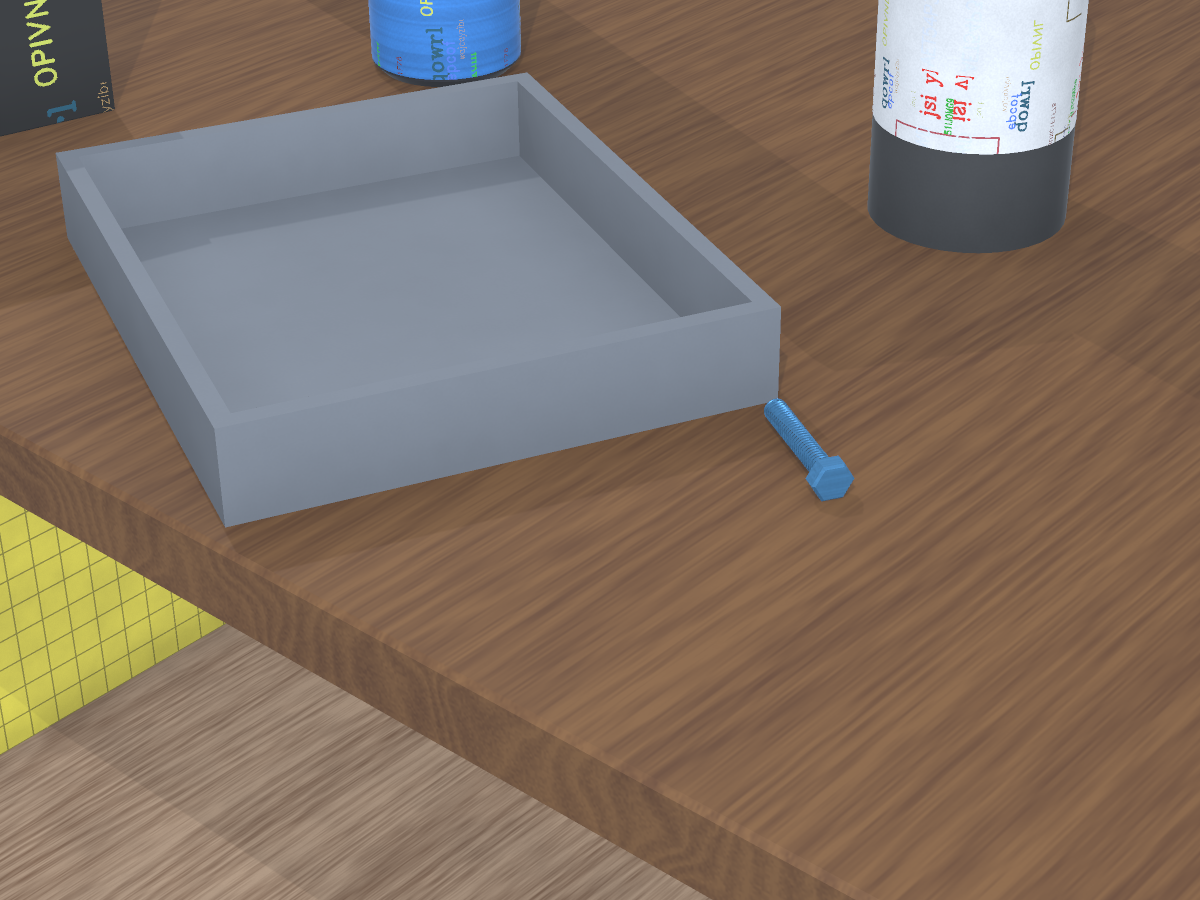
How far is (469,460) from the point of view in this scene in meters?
0.738

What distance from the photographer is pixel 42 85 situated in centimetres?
97.0

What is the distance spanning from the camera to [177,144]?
880 mm

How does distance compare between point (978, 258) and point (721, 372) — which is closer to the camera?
point (721, 372)

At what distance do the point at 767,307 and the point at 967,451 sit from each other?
0.261 feet

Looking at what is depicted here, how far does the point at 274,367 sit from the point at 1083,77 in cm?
41.3

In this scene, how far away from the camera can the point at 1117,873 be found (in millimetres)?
575

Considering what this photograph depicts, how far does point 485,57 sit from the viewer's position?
3.303ft

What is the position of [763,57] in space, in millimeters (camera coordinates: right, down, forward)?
(73, -175, 1038)

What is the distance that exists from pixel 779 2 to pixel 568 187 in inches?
9.74

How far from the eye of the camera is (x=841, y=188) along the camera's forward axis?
0.919 m

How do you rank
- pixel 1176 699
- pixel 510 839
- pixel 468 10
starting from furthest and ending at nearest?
1. pixel 510 839
2. pixel 468 10
3. pixel 1176 699

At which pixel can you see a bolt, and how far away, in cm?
(818,464), 71.9 cm

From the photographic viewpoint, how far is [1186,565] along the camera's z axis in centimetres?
69.1

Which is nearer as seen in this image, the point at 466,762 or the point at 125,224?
the point at 125,224

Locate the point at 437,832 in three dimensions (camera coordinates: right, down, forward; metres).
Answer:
(-0.116, 0.272, 1.662)

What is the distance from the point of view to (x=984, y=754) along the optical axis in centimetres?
61.6

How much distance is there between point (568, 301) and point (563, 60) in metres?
0.238
